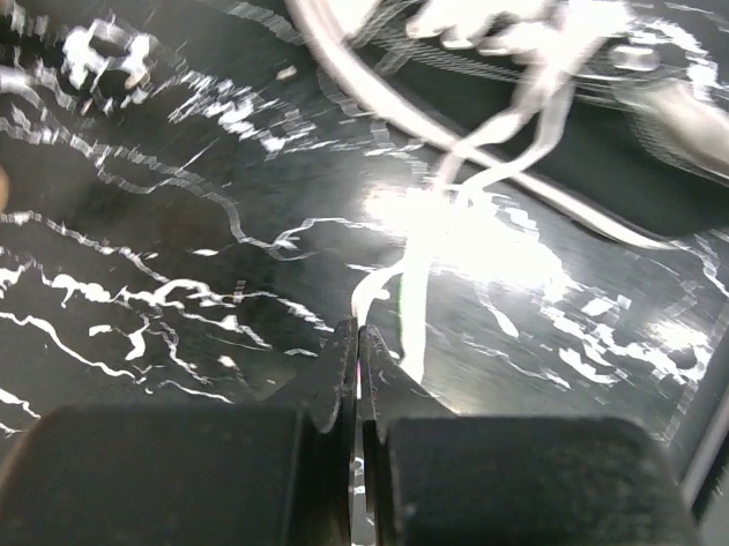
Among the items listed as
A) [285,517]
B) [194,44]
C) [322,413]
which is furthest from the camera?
[194,44]

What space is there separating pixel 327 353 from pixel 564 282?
18.7cm

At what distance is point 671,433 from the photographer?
0.266 metres

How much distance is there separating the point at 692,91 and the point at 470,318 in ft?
0.466

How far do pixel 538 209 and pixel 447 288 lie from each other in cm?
6.7

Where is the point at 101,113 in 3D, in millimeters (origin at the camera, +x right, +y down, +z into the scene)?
(-133, -81, 227)

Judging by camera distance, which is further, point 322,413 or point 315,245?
point 315,245

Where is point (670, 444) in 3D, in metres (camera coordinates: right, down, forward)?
(0.185, 0.104, 0.267)

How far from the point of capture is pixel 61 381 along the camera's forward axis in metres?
0.235

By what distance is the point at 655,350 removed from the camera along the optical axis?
0.261m

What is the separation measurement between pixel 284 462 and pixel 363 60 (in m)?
0.203

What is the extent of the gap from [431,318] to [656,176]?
12.9 centimetres

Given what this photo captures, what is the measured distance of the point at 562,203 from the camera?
235mm

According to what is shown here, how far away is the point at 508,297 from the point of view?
0.251 m

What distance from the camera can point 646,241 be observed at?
0.754 ft

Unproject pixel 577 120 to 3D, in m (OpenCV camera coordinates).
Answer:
(0.098, -0.070, 0.206)

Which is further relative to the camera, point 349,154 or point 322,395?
point 349,154

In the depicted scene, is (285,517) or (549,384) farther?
(549,384)

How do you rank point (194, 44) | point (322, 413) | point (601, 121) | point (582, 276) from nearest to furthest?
point (322, 413), point (601, 121), point (194, 44), point (582, 276)

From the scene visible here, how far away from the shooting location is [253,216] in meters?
0.237

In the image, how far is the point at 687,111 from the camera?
0.618 ft

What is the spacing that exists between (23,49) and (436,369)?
0.266 meters

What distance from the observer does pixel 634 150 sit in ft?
0.678
